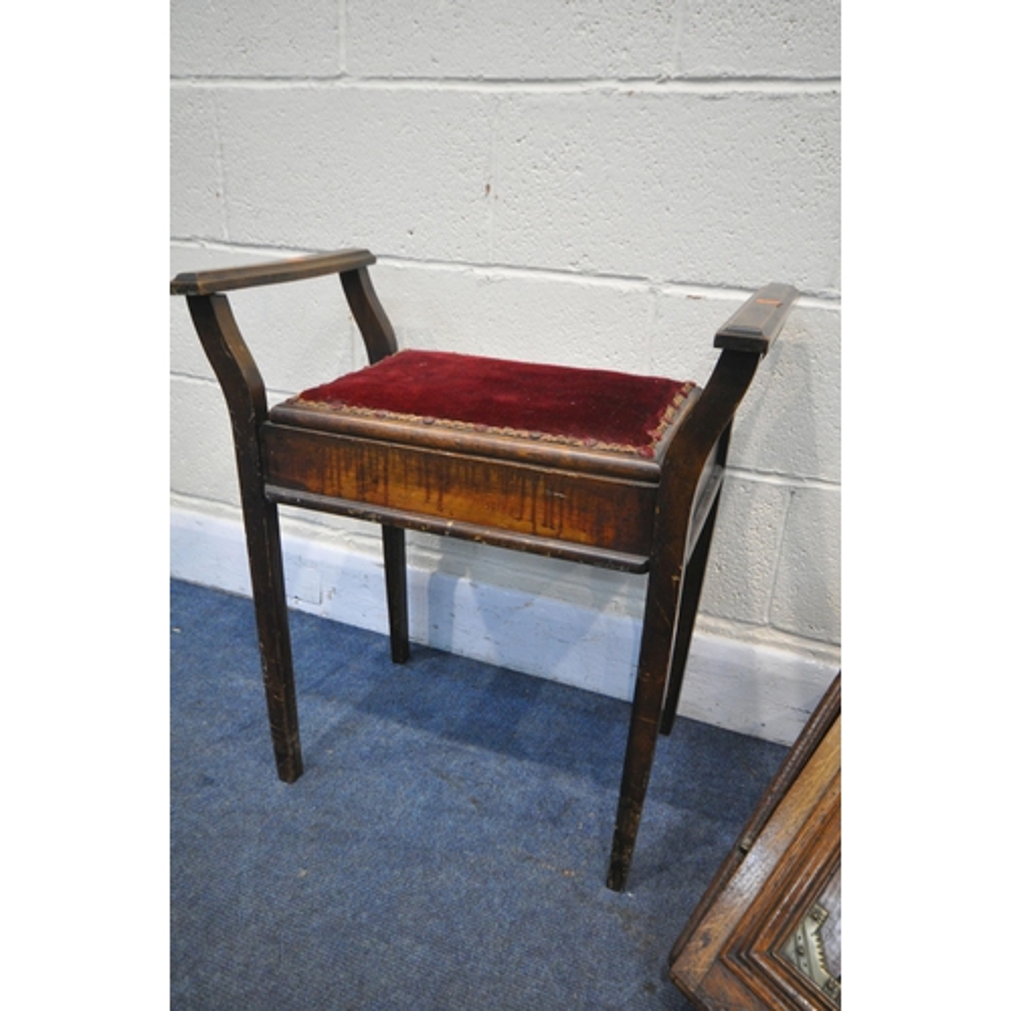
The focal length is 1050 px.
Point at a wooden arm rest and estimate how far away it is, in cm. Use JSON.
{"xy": [269, 271], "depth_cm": 125.6}
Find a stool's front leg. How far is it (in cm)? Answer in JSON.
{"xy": [255, 518], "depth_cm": 129.5}
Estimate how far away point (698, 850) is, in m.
1.39
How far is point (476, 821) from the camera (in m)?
1.41
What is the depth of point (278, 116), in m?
1.60
